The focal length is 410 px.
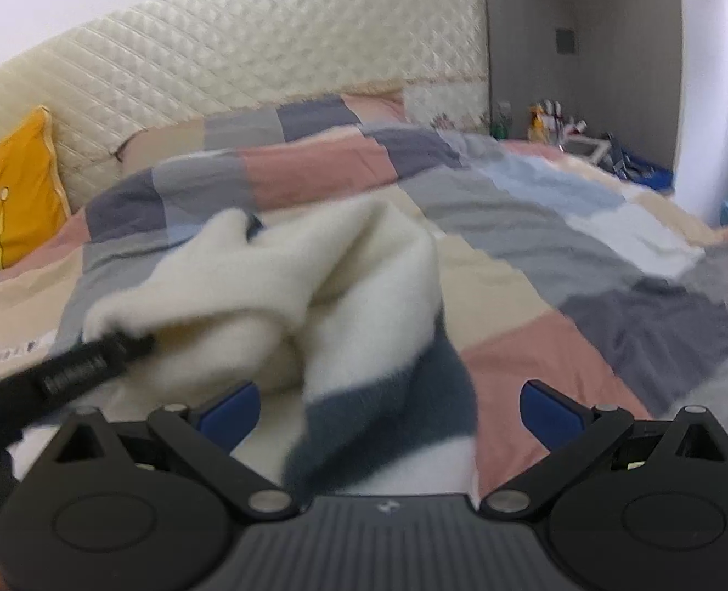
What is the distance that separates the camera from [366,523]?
0.171ft

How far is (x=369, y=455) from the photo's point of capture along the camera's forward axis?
201mm

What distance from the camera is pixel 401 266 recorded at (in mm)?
255

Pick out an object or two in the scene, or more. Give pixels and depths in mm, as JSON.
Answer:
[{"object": "sweater", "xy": [329, 277], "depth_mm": 237}, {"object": "quilted headboard", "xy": [275, 57], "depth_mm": 829}, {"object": "patchwork duvet", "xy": [631, 288], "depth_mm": 368}]

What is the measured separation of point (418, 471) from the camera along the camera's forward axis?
0.629 feet

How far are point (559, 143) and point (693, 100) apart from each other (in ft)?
1.545

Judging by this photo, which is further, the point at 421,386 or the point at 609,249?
the point at 609,249

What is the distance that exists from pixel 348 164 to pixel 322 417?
53.8 centimetres

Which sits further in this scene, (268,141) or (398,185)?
(268,141)

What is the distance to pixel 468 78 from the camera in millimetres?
992

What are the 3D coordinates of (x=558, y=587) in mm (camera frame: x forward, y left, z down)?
(36, -23, 36)

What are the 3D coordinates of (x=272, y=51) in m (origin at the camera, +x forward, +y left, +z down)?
(0.820, 0.226, -0.575)

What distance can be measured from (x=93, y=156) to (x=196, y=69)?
32.8 cm

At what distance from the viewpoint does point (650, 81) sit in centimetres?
84.9

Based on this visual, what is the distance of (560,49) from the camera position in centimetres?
103.4

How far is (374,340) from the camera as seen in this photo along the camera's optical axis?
22.0 centimetres

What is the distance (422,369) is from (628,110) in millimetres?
1235

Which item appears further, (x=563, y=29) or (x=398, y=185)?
(x=563, y=29)
